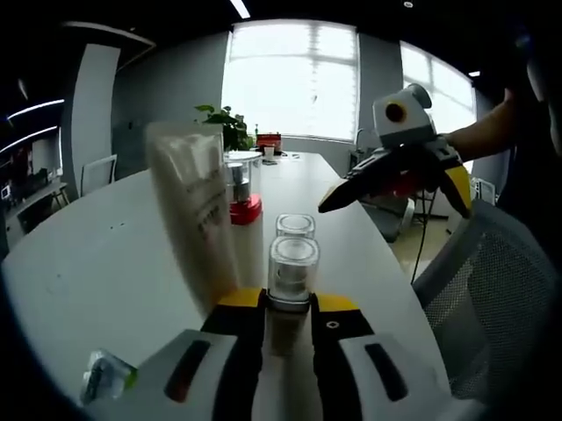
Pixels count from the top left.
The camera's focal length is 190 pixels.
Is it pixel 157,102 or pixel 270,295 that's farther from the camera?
Pixel 157,102, by depth.
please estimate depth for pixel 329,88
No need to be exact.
Somewhere near 6 ft.
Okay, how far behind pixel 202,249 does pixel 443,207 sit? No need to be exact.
Roughly 7 ft.
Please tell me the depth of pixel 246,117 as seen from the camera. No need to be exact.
The camera is 7 ft from pixel 246,117.
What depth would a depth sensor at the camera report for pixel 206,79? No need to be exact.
That's 6 ft.
